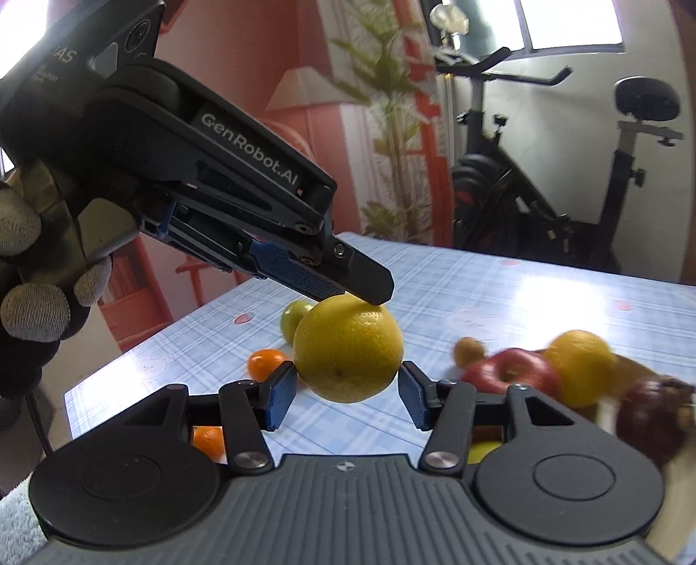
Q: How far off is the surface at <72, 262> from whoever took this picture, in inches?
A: 3.4 inches.
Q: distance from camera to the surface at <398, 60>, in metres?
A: 0.874 metres.
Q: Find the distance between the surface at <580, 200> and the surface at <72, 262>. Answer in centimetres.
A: 136.9 centimetres.
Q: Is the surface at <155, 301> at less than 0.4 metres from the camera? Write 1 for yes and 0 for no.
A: 0
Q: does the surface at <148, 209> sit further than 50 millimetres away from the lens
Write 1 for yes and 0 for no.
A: 1
